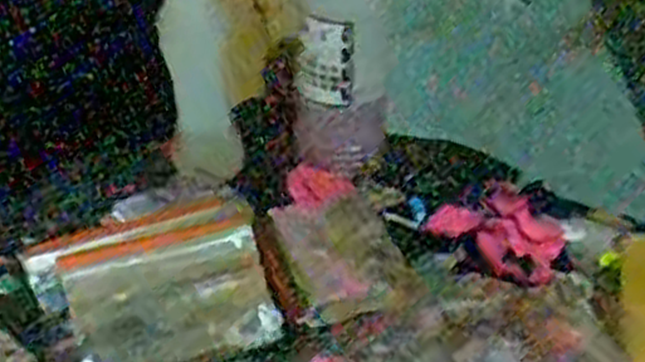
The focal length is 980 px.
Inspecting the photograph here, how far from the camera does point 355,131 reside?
86.9 centimetres

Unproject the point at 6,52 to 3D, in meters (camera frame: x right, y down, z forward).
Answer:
(-0.274, -0.112, 0.844)

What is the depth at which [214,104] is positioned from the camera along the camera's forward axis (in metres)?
0.845

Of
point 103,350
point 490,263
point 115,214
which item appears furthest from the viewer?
point 115,214

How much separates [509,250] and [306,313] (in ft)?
0.536

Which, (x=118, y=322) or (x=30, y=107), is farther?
(x=30, y=107)

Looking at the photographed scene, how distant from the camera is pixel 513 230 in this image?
2.508 ft

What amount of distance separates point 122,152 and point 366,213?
224 millimetres

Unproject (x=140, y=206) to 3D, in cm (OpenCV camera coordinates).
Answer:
(-15.6, 2.2, 83.7)

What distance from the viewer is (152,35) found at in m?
0.823

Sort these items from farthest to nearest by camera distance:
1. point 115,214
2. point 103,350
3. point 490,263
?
point 115,214 → point 490,263 → point 103,350

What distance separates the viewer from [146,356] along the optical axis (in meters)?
0.658

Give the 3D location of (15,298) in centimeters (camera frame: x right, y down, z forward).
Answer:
(-23.6, 9.0, 75.3)

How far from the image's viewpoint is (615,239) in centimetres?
78.1

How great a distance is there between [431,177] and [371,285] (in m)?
0.144

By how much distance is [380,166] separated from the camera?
2.784 feet

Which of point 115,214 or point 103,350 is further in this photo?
point 115,214

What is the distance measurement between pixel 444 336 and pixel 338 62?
241mm

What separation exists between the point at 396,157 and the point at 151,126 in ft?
0.698

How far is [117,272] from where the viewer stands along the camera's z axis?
26.70 inches

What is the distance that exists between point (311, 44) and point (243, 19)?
22.9 cm

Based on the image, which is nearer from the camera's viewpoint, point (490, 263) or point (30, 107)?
point (490, 263)

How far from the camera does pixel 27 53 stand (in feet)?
2.772
